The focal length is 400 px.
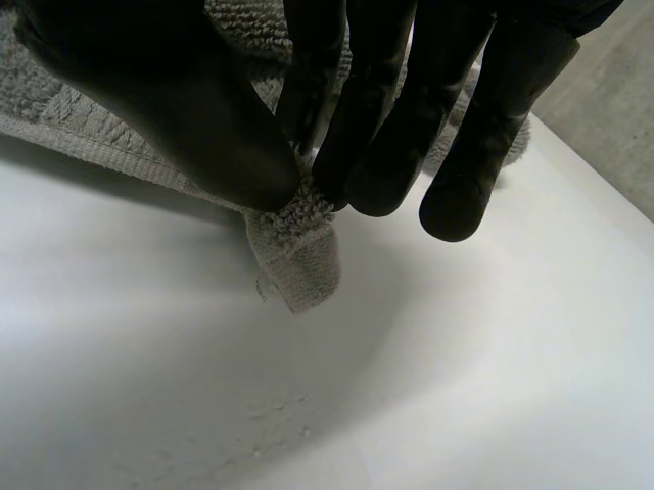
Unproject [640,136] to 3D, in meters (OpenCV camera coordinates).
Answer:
(0.391, -0.130, 0.492)

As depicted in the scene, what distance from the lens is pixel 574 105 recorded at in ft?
1.788

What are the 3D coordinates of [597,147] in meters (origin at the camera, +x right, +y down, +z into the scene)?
(0.362, -0.125, 0.527)

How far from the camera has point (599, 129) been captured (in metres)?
0.524

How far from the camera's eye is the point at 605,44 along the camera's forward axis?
514 mm

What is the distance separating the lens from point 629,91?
49.8cm

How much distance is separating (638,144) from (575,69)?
0.430 ft

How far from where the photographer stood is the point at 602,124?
0.522m

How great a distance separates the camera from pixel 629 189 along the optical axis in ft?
1.647

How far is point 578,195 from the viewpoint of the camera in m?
0.395

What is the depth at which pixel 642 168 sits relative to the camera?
1.614ft

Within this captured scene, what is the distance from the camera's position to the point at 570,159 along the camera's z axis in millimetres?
490

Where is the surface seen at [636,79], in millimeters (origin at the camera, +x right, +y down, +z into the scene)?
(385, -201, 491)
